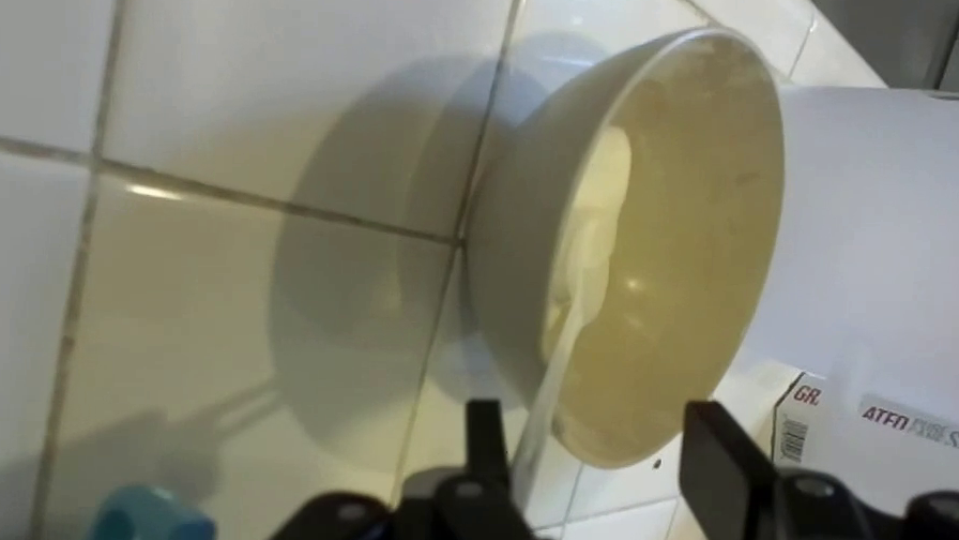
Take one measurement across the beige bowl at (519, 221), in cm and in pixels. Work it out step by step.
Physical span ≈ 11.9 cm
Opposite edges: (622, 51), (627, 465)
Span in the image = sqrt((627 - 622)^2 + (465 - 51)^2) = 414 px
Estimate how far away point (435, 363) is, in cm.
25.3
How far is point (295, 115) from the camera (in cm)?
18.9
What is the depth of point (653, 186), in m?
0.266
